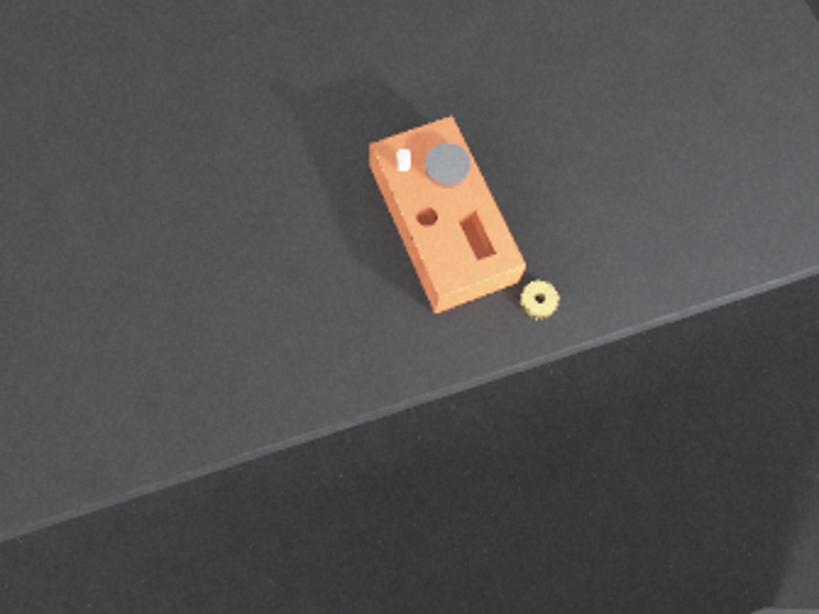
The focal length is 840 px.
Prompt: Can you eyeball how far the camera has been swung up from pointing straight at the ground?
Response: 19°.

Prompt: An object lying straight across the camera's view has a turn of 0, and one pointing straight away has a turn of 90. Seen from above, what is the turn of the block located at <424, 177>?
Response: 68°.

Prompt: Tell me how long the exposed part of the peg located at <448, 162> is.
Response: 0.01 m.

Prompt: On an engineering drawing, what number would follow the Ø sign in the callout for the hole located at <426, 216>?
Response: 0.02 m.

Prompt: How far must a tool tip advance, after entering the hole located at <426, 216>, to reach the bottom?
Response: 0.02 m.

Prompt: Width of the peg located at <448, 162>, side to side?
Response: 0.04 m.

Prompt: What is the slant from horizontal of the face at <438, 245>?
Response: 0°.

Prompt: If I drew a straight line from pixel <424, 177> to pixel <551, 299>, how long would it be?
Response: 0.16 m.

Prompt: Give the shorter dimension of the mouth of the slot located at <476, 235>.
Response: 0.02 m.

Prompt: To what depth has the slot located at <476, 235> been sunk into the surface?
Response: 0.02 m.

